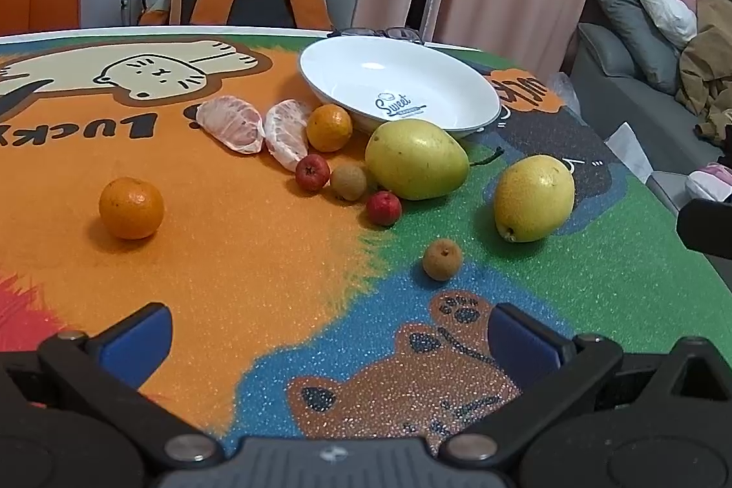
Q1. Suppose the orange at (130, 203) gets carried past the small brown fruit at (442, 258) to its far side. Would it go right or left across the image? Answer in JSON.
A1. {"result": "right"}

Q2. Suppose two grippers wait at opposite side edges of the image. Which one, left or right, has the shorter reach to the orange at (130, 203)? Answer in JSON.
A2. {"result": "left"}

